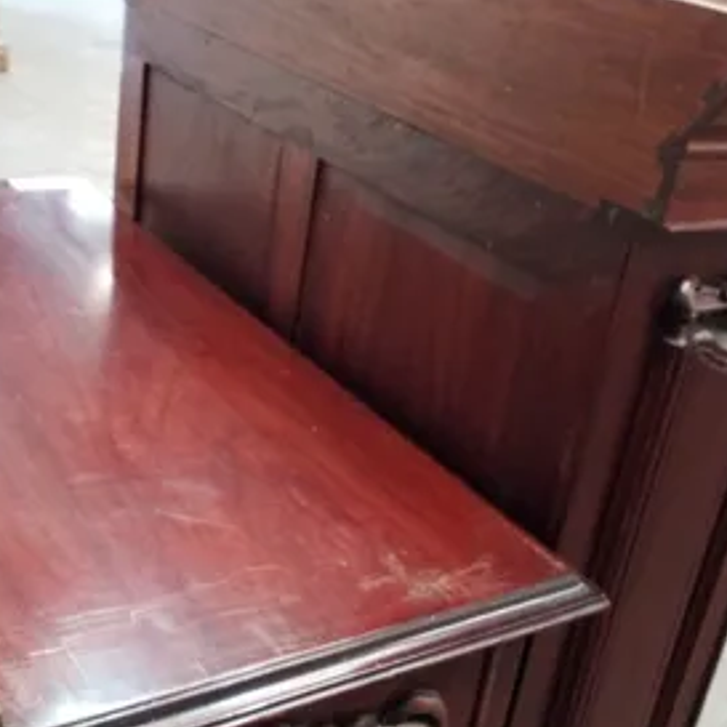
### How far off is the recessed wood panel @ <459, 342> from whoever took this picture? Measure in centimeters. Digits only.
171.8

